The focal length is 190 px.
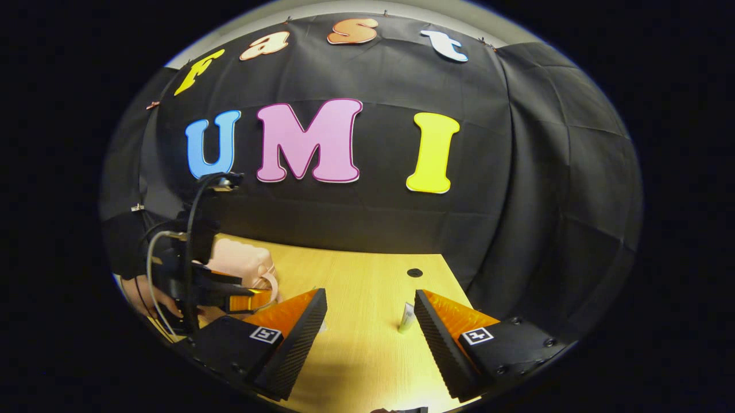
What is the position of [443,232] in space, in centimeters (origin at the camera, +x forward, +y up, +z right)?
(67.2, -9.3, 29.3)

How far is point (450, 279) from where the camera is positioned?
55.3 centimetres

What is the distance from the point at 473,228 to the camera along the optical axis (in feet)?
2.181

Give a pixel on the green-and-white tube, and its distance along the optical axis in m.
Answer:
[406,318], 0.303 m

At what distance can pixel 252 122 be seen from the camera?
0.468 meters

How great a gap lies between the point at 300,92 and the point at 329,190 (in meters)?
0.400

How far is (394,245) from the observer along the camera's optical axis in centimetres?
69.4

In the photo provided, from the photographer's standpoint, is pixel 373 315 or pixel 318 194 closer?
pixel 373 315

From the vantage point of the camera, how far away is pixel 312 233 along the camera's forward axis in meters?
0.674

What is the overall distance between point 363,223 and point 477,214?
45.4 centimetres

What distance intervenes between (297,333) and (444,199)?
2.108 feet

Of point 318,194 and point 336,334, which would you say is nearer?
point 336,334

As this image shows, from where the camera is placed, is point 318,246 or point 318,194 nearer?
point 318,194

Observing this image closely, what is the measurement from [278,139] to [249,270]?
1.483 feet

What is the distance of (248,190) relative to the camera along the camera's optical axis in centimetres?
57.4

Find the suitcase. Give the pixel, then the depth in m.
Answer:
[241, 261], 0.359 m

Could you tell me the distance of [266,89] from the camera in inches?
16.65

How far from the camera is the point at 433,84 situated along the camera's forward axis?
0.467 metres

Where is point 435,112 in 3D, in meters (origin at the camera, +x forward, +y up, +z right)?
(0.508, 0.380, 0.227)
